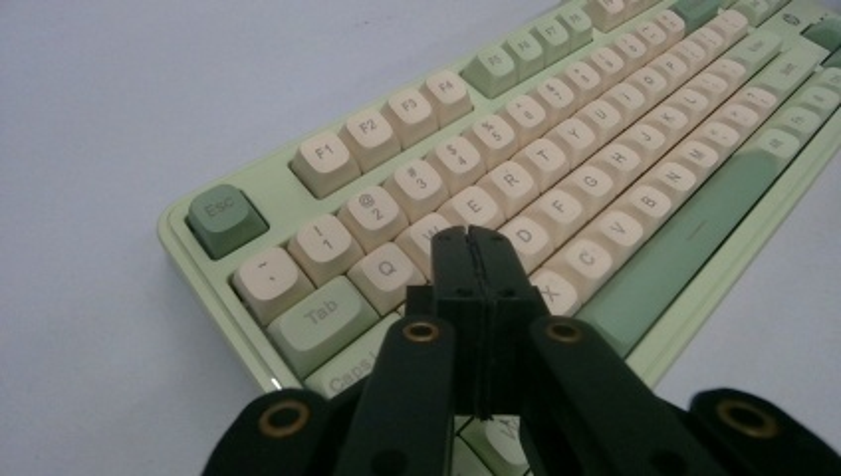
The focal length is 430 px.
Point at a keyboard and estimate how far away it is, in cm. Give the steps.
Location: (623, 137)
Edges: (166, 211), (810, 184)
Size in the image = sqrt((810 - 166)^2 + (211 - 184)^2) = 645 px
Physical size: about 24.6 cm
Depth = focal length * physical size / size in the image = 430 * 24.6 / 645 = 16.4 cm
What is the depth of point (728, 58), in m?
0.210
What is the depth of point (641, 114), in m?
0.187
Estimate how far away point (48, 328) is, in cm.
14.5
